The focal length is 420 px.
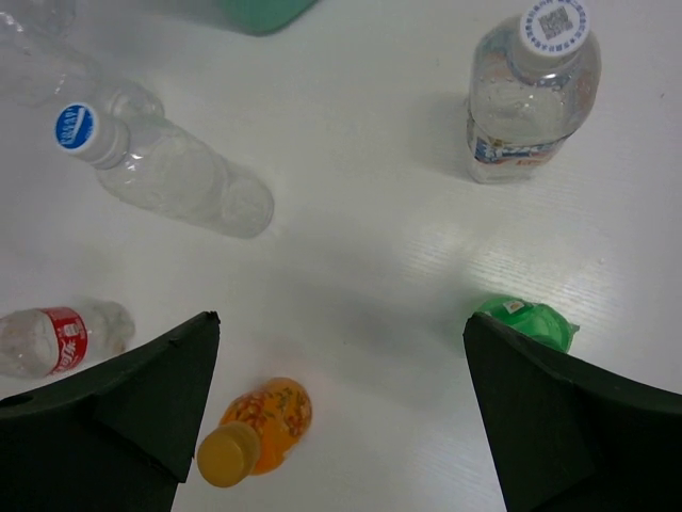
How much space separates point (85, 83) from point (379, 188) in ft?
0.898

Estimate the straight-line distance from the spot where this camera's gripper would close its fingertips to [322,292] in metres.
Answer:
0.253

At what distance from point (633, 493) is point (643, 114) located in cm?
37.2

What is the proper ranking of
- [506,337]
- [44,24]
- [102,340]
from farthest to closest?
1. [44,24]
2. [102,340]
3. [506,337]

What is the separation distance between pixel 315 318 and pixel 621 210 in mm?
280

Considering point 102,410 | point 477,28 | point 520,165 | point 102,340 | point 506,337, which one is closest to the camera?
point 102,410

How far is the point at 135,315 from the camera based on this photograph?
450 millimetres

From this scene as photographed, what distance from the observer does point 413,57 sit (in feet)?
1.267

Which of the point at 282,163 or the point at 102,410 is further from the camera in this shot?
the point at 282,163

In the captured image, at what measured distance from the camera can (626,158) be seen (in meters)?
0.342

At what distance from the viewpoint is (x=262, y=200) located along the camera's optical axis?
0.394 meters

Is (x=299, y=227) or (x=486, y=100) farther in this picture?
(x=299, y=227)

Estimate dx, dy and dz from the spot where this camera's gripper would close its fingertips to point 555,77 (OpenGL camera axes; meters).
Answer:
(0.099, 0.107, -0.044)

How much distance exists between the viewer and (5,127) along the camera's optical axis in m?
0.500

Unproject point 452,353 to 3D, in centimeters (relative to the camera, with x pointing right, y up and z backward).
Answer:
(9.1, -8.2, -37.1)

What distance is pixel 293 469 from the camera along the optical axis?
40.3 cm

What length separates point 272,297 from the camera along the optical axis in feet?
1.354

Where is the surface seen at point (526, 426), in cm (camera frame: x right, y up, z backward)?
(4.3, -3.9, -9.9)

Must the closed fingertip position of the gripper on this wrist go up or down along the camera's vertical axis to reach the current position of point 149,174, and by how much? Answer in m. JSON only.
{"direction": "up", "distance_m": 0.075}

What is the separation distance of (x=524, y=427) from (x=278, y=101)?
390 millimetres

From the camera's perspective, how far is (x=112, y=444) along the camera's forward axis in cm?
8.1

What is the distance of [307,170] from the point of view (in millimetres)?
408

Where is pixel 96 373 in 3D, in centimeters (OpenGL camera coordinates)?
(-5.5, -2.5, -9.1)

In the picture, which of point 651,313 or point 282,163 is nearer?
point 651,313

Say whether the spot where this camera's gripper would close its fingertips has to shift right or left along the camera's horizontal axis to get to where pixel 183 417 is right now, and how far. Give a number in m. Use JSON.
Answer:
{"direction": "left", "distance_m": 0.043}

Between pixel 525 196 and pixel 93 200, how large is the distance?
45.3 centimetres

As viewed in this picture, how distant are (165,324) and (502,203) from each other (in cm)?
35.6
